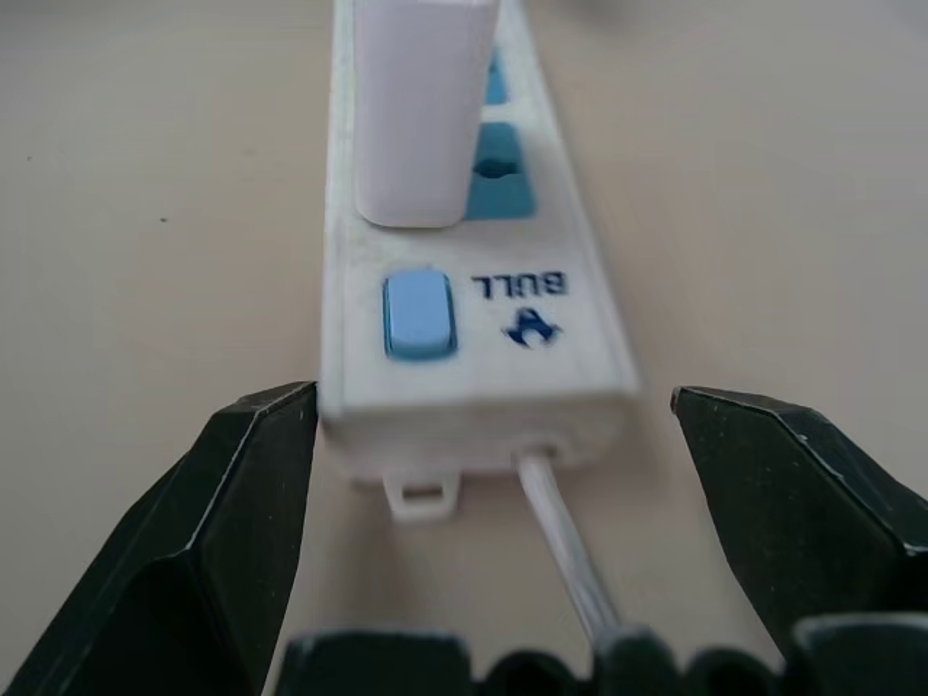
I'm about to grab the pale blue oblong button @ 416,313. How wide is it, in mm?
13 mm
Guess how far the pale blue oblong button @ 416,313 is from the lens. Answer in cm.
10.5 cm
